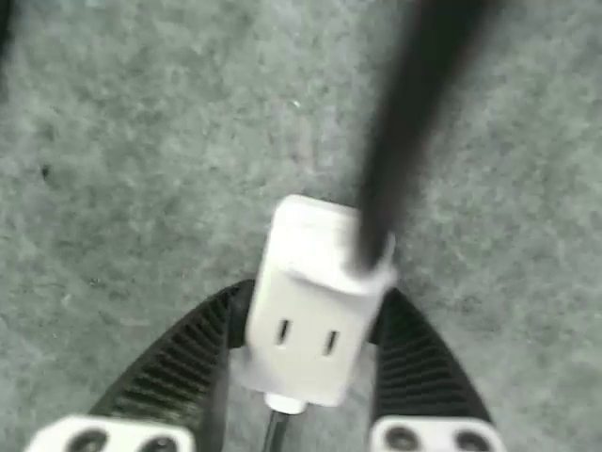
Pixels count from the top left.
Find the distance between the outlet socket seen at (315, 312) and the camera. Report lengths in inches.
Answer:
4.4 inches
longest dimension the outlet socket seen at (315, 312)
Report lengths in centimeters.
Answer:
6.2 centimeters
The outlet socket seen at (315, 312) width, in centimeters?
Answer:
3.2 centimeters
